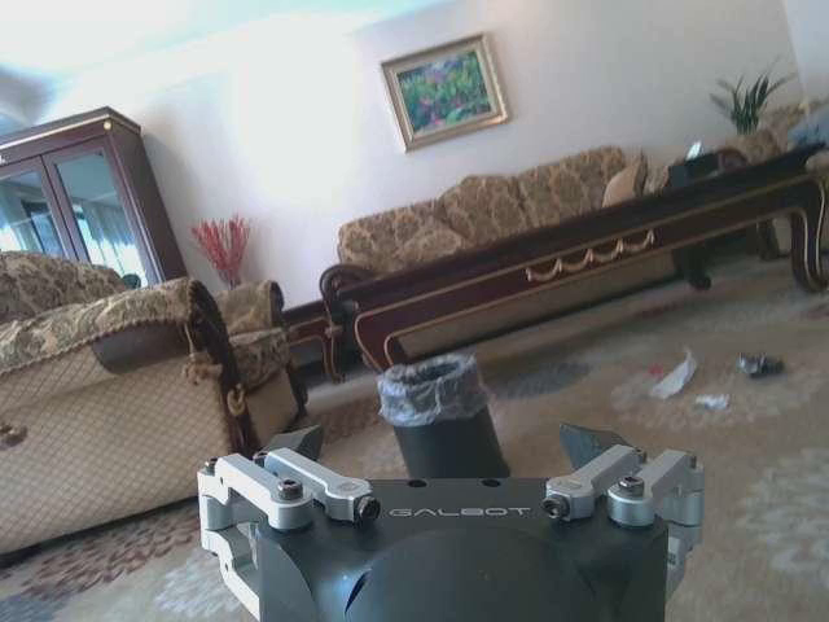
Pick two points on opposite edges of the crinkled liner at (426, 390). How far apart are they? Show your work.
Actual size: about 21.2 cm
Opposite edges: (381, 398), (480, 382)
Apparent size = sqrt((480 - 381)^2 + (398 - 382)^2) = 100 px
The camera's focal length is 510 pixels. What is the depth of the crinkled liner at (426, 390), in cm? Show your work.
Distance from the camera = focal length * actual size / apparent size = 510 * 21.2 / 100 = 108.1 cm
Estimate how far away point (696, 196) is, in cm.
172.1
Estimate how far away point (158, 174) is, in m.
3.69
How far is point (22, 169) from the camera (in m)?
3.25
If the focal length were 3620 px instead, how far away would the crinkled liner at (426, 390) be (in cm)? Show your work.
Distance from the camera = focal length * actual size / apparent size = 3620 * 21.2 / 100 = 767.4 cm
